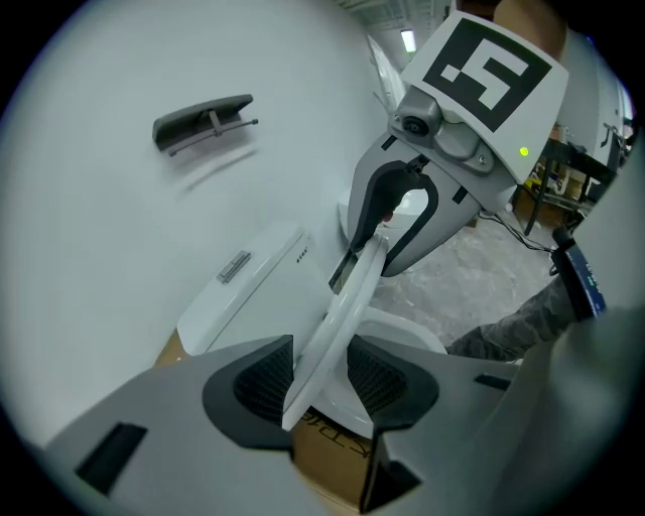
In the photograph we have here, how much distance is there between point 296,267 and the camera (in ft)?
1.209

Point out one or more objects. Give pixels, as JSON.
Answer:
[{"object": "thin white lid", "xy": [347, 301]}]

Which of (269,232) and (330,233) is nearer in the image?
(269,232)

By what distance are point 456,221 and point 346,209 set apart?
2.616 ft

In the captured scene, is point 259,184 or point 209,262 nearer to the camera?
point 209,262

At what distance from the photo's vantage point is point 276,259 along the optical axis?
1.036 feet

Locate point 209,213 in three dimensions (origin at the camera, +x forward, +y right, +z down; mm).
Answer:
(383, -339, -138)

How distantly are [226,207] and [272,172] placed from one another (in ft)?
0.761

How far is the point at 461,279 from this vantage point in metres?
0.805

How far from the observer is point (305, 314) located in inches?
16.38

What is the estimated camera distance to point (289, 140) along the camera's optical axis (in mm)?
556

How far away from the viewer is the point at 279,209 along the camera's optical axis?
0.599 m

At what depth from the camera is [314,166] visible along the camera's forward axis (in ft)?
2.340

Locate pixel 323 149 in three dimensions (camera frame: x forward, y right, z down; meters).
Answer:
(0.737, 0.001, -0.608)

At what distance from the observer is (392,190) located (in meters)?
0.134

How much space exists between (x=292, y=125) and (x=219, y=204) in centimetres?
48.9

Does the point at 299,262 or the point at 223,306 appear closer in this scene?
the point at 223,306

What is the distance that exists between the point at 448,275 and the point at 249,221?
3.922 ft
